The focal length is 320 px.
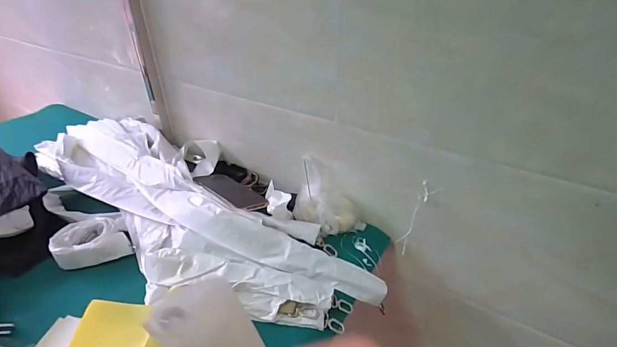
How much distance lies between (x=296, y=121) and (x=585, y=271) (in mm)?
576

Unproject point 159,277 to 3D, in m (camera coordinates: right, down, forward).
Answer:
(-0.229, 0.161, 0.490)

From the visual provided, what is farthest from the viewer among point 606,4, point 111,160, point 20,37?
point 20,37

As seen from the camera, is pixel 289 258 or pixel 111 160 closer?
pixel 289 258

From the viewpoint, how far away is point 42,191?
0.578 meters

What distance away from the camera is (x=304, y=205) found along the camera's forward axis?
612mm

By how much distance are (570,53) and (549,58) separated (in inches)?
1.25

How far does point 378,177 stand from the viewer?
1.948 ft

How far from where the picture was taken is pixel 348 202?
62.0 cm

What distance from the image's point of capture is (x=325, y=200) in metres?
0.606

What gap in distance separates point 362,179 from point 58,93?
1.329m

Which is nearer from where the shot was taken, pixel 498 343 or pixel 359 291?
pixel 359 291

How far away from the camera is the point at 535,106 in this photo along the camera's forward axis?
406mm

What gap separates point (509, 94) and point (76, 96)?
1.463 m

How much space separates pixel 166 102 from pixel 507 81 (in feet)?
2.433

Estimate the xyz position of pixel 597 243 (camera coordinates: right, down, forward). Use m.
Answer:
(0.453, 0.110, 0.498)

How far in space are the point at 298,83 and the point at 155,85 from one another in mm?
421

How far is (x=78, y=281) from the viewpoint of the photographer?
53.3 cm

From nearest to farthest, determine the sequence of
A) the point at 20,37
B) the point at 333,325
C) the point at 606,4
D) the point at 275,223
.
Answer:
1. the point at 606,4
2. the point at 333,325
3. the point at 275,223
4. the point at 20,37

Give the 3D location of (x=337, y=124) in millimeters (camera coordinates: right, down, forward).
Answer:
(53, -90, 584)

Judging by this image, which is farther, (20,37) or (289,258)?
(20,37)

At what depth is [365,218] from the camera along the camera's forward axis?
630 mm

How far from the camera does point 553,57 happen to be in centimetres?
37.7
